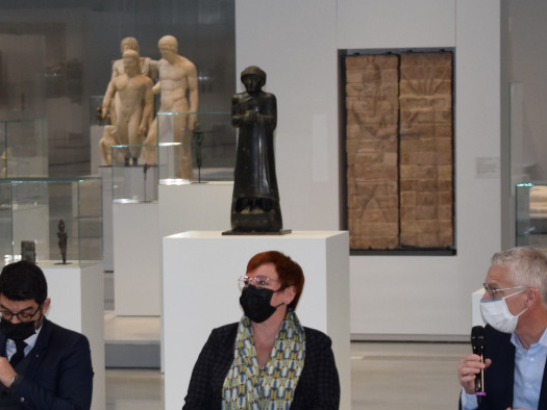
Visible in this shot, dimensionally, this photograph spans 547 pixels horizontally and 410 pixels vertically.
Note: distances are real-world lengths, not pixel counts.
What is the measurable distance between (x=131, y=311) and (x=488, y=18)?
11.3ft

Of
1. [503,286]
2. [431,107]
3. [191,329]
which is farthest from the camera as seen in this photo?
[431,107]

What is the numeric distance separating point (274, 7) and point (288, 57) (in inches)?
14.1

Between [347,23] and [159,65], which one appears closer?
[347,23]

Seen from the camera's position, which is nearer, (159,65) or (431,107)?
(431,107)

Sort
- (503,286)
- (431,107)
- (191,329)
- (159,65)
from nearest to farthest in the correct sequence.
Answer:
1. (503,286)
2. (191,329)
3. (431,107)
4. (159,65)

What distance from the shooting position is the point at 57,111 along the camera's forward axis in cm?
2181

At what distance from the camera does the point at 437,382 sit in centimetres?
1009

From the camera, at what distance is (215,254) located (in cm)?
737

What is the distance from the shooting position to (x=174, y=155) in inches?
507

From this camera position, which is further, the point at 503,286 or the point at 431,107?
the point at 431,107

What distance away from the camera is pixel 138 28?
78.6 ft

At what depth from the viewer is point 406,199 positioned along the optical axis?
459 inches

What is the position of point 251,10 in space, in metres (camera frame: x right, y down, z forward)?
(-0.15, -1.35, 11.74)

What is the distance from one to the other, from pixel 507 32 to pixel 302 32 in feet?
4.75

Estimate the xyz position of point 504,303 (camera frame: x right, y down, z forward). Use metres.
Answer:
(0.70, 0.30, 5.15)

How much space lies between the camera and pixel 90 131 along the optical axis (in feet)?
71.6

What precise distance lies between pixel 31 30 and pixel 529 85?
7.95 metres

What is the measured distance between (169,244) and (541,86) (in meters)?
18.0

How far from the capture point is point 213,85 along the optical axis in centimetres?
2720

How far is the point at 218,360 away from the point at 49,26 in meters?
16.2

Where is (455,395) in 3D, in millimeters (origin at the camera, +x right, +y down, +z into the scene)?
(1037, 1089, 9627)

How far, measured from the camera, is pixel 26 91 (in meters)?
20.8
